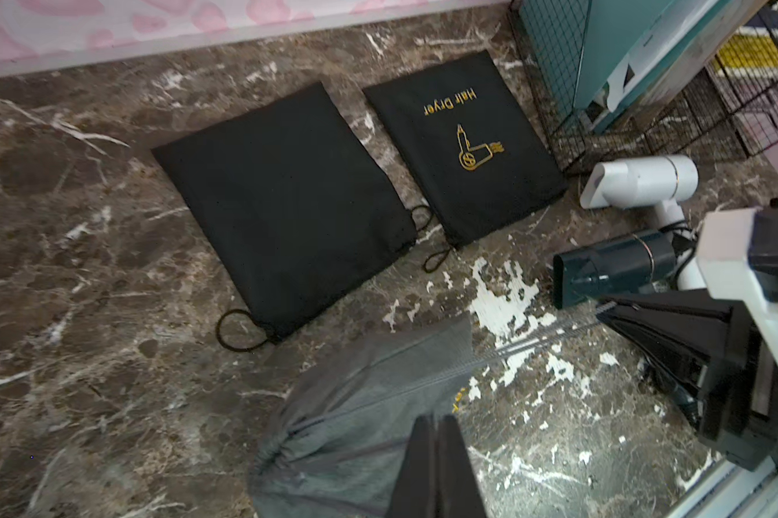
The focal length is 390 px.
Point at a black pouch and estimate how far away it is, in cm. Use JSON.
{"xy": [298, 210], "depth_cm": 44.4}
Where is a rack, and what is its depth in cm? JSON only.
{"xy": [696, 129], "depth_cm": 69.3}
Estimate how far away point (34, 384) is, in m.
0.34
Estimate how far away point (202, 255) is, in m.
0.41
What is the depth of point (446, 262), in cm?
48.1
